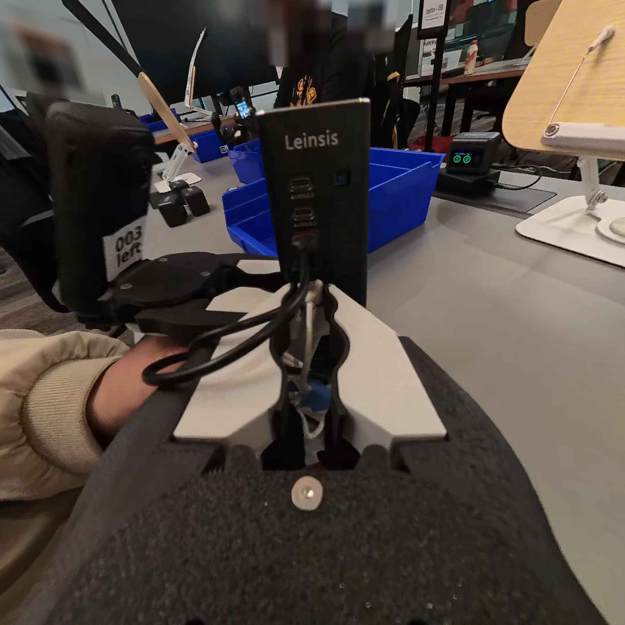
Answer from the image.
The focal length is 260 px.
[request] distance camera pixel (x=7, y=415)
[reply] It's about 15.9 cm away.
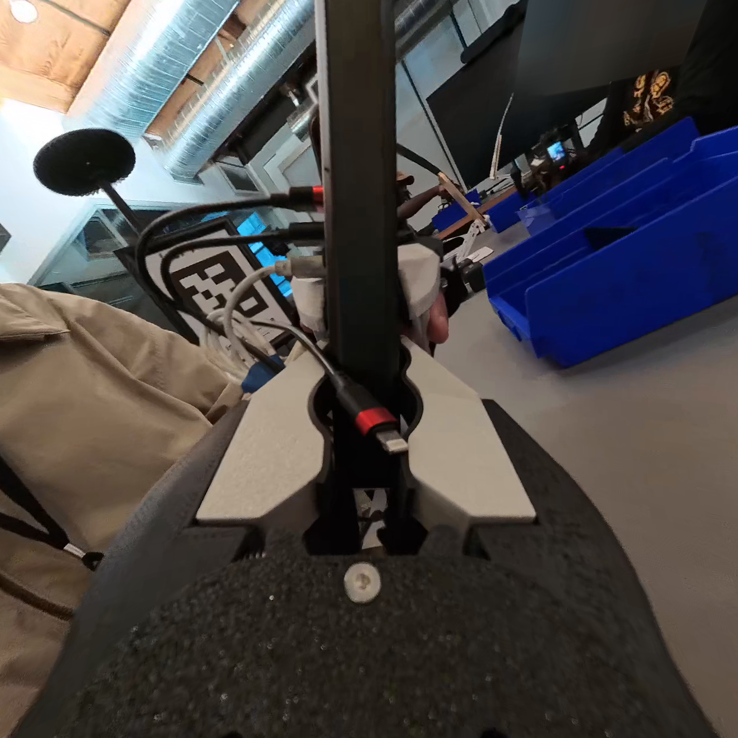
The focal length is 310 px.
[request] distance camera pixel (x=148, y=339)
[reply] It's about 39.0 cm away.
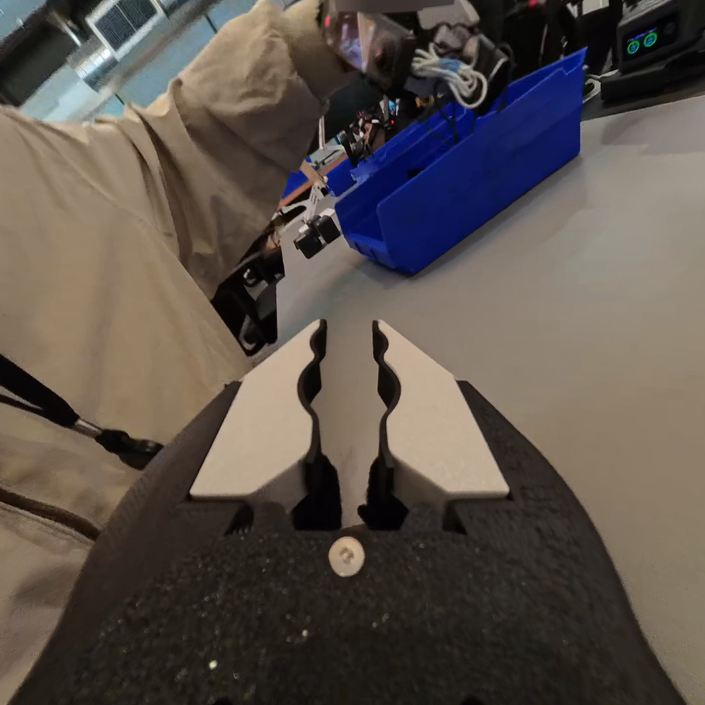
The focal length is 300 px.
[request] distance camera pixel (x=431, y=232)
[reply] It's about 36.6 cm away.
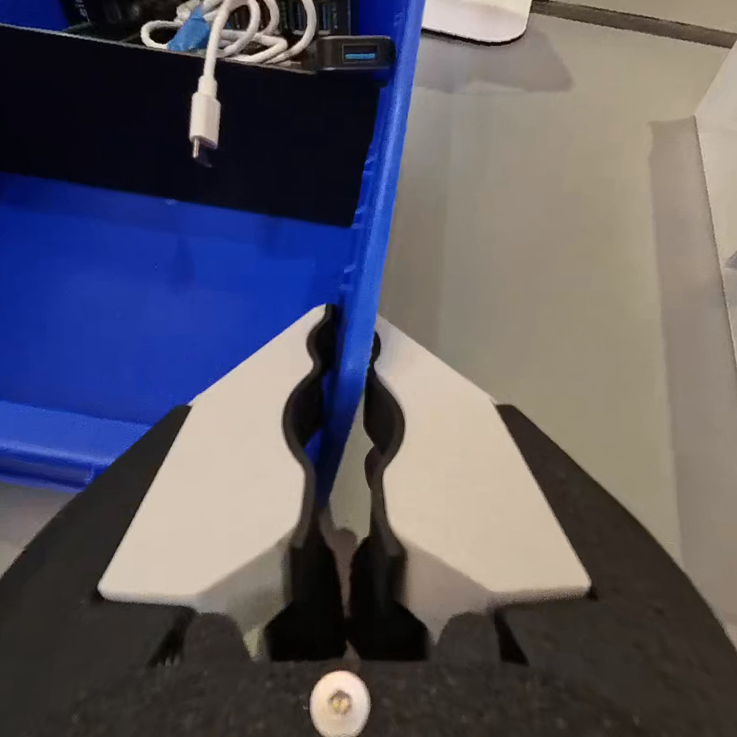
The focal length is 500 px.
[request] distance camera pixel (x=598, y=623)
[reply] It's about 6.2 cm away.
